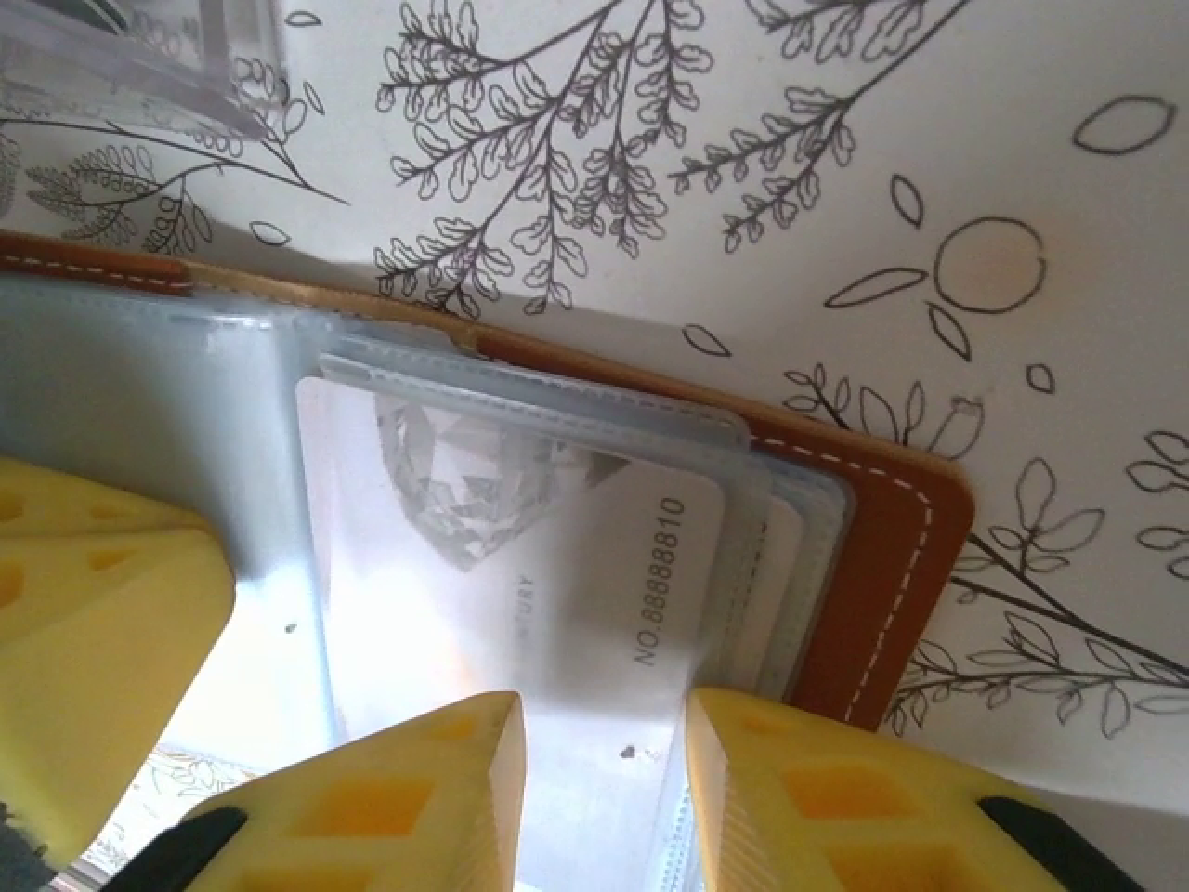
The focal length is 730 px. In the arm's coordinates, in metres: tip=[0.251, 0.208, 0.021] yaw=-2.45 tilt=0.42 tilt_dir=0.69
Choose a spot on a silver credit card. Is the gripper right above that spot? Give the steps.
Silver credit card: pixel (541, 558)
Spot straight below the gripper: (616, 708)
Offset right in the picture ≈ -0.009 m
Offset up in the picture ≈ 0.023 m
Picture right, in the arm's axes = (cos(yaw), sin(yaw)) = (cos(-2.45), sin(-2.45)) = (-0.770, -0.638)
Picture up, in the arm's axes = (-sin(yaw), cos(yaw)) = (0.638, -0.770)
Move = offset right · picture right + offset up · picture up = -0.009 · (-0.770, -0.638) + 0.023 · (0.638, -0.770) = (0.022, -0.012) m
New position = tip + move = (0.251, 0.208) + (0.022, -0.012) = (0.273, 0.196) m
Distance to move = √(0.022² + (-0.012)²) = 0.025 m
Lined up (within 0.02 m)? 0.025 ≥ 0.02, so no
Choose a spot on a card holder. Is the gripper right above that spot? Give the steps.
Card holder: pixel (892, 541)
Spot straight below the gripper: (616, 708)
Offset right in the picture ≈ 0.030 m
Offset up in the picture ≈ 0.030 m
Picture right, in the arm's axes = (cos(yaw), sin(yaw)) = (cos(-2.45), sin(-2.45)) = (-0.770, -0.638)
Picture up, in the arm's axes = (-sin(yaw), cos(yaw)) = (0.638, -0.770)
Move = offset right · picture right + offset up · picture up = 0.030 · (-0.770, -0.638) + 0.030 · (0.638, -0.770) = (-0.004, -0.042) m
New position = tip + move = (0.251, 0.208) + (-0.004, -0.042) = (0.247, 0.166) m
Distance to move = √((-0.004)² + (-0.042)²) = 0.042 m
Lined up (within 0.02 m)? 0.042 ≥ 0.02, so no
